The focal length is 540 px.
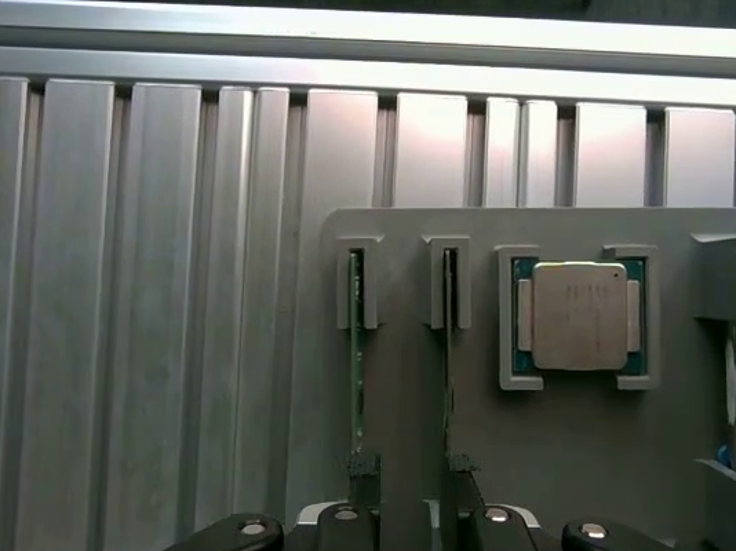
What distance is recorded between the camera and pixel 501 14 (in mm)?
1085

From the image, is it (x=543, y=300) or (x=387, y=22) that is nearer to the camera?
(x=543, y=300)

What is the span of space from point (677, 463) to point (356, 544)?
0.621ft

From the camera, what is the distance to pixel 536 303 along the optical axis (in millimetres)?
215

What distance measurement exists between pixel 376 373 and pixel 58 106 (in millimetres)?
186

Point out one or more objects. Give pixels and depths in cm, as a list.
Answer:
- CPU [579,317]: 21.4 cm

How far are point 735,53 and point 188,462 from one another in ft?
0.99

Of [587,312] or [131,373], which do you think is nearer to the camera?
[587,312]

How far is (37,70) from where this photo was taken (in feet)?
0.80

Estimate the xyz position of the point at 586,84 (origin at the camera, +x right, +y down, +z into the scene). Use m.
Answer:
(0.098, -0.085, 0.237)

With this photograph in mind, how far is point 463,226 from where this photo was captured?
23.2 cm

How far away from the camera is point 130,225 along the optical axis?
0.24m

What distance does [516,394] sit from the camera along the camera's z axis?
0.747 feet

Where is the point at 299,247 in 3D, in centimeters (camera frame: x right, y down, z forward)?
(-3.0, -1.2, 23.9)

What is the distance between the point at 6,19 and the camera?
246 mm

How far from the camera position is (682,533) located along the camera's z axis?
226 millimetres

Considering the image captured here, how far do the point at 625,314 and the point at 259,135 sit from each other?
172 mm

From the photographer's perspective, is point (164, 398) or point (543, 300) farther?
point (164, 398)
